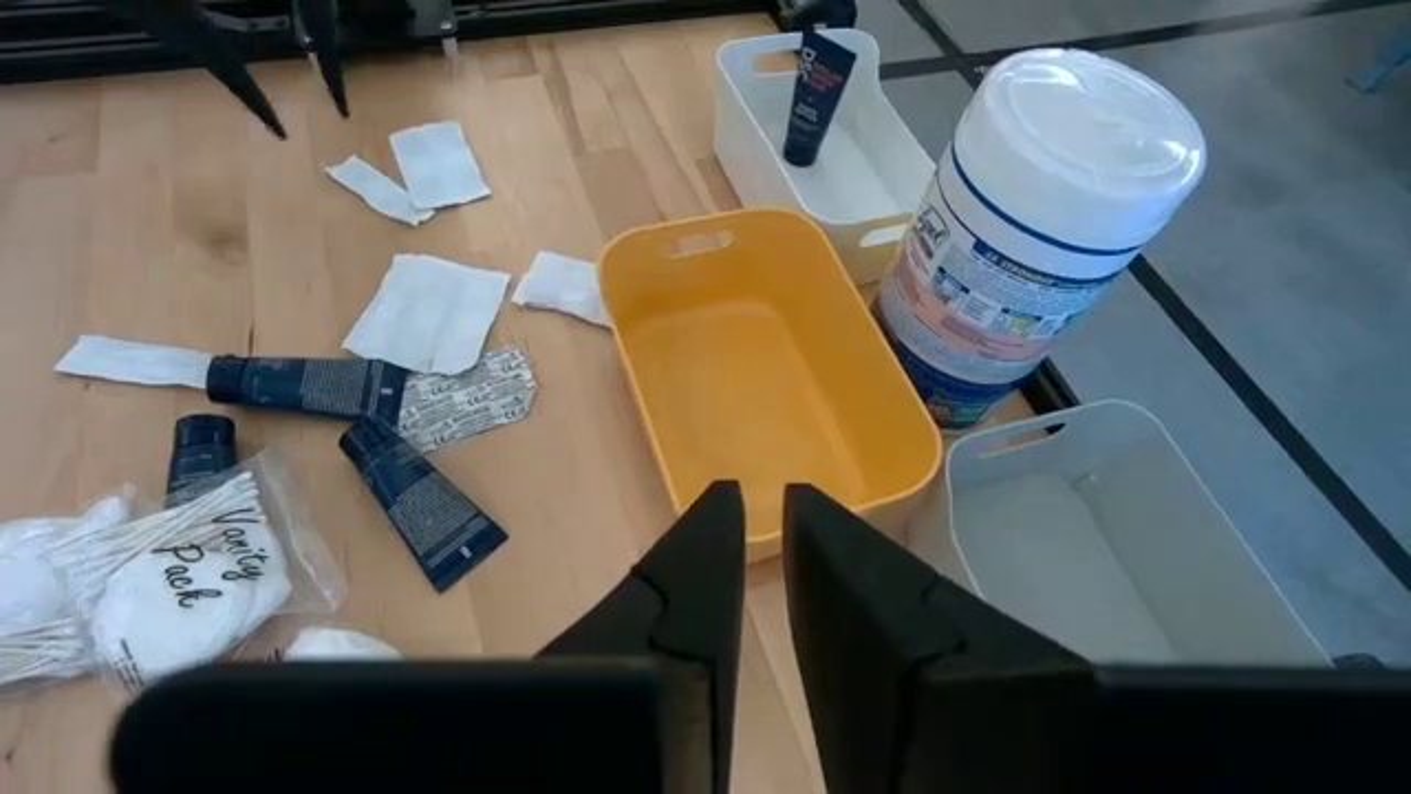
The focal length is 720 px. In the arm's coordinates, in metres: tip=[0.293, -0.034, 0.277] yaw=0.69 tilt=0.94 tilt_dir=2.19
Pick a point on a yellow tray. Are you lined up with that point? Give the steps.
Yellow tray: pixel (777, 398)
Spot straight below the gripper: (667, 748)
Offset right in the picture ≈ 0.065 m
Offset up in the picture ≈ 0.206 m
Picture right, in the arm's axes = (cos(yaw), sin(yaw)) = (cos(0.69), sin(0.69)) = (0.771, 0.637)
Picture up, in the arm's axes = (-sin(yaw), cos(yaw)) = (-0.637, 0.771)
Move = offset right × picture right + offset up × picture up = 0.065 × (0.771, 0.637) + 0.206 × (-0.637, 0.771) = (-0.081, 0.200) m
Goal = tip + move = (0.293, -0.034) + (-0.081, 0.200) = (0.212, 0.166) m
Distance to move = √((-0.081)² + 0.200²) = 0.216 m
Lined up (within 0.02 m)? 0.216 ≥ 0.02, so no
